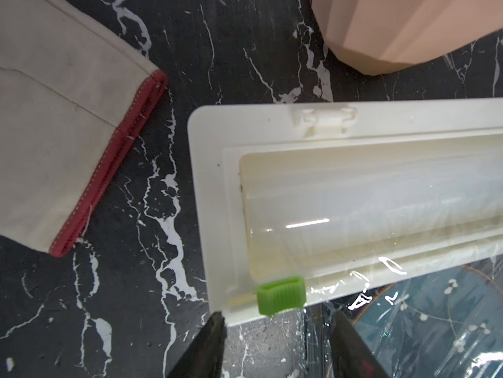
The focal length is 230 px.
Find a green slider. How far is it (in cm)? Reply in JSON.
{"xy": [281, 294], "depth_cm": 9.8}
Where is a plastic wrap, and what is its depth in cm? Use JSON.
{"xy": [486, 344], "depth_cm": 25.2}
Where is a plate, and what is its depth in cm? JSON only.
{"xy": [438, 314], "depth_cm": 23.0}
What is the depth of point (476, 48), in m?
0.223
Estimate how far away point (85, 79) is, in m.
0.139
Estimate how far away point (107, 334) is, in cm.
15.9
